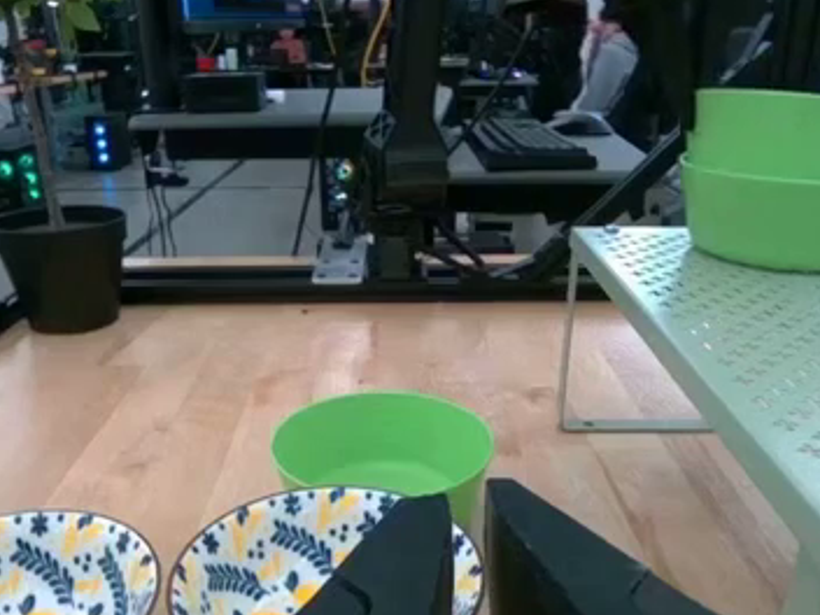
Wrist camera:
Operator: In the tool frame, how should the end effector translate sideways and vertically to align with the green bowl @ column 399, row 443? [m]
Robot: To center the green bowl @ column 399, row 443 on the tool axis, the gripper moves 0.005 meters to the left and 0.137 meters down.
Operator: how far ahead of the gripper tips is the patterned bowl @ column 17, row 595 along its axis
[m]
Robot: Around 0.172 meters to go.
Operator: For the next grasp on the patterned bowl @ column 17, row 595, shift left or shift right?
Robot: Confirmed: left.
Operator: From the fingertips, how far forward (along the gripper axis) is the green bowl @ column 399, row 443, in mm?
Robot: Roughly 312 millimeters.
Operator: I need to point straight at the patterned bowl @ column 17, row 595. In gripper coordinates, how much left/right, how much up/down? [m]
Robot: Go 0.170 meters to the left and 0.143 meters down.
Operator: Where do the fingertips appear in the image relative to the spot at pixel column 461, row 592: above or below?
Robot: In the image, the fingertips are above the spot at pixel column 461, row 592.
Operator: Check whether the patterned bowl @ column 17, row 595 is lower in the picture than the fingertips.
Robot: Yes.
